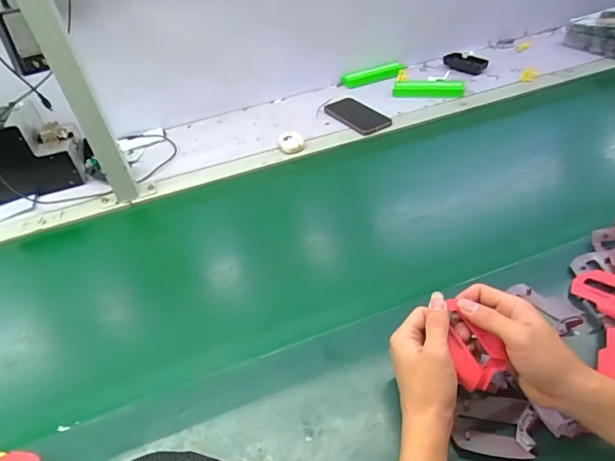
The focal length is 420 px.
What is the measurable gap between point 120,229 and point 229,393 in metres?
0.416

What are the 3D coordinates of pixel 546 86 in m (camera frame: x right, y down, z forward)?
(0.504, -0.303, 0.892)

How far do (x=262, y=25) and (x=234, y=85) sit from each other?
0.975 ft

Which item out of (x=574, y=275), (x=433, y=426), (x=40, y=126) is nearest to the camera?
(x=433, y=426)

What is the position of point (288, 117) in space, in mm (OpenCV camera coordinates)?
(-41, -247, 921)

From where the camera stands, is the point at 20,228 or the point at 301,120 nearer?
the point at 20,228

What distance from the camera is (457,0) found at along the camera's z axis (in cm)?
96.2

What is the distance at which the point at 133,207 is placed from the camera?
738 millimetres

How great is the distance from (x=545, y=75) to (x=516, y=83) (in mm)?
75

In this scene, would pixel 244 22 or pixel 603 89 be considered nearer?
pixel 603 89

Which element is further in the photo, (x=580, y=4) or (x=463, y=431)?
(x=580, y=4)

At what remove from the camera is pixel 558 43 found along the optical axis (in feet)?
3.380

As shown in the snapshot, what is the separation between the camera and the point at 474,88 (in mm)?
939

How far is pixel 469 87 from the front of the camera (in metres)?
0.944

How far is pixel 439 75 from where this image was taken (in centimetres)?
102.6

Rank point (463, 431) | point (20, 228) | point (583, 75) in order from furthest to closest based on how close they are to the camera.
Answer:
point (583, 75)
point (20, 228)
point (463, 431)

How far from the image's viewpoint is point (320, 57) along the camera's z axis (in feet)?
4.120

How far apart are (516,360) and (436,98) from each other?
686 mm

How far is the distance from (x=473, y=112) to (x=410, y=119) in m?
0.129

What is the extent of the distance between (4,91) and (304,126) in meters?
0.583

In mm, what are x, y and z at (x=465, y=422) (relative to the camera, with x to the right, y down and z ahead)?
(157, 190, 420)

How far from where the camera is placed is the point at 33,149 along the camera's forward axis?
0.770 metres

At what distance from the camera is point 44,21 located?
1.862 feet
